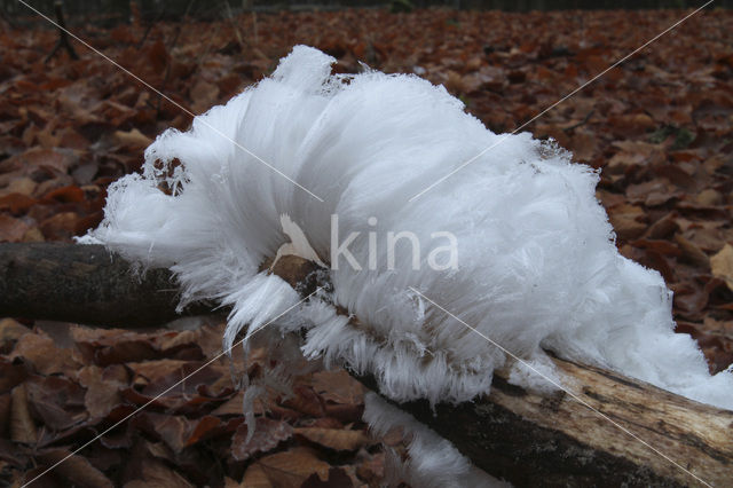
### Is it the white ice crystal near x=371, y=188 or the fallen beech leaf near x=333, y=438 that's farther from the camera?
The fallen beech leaf

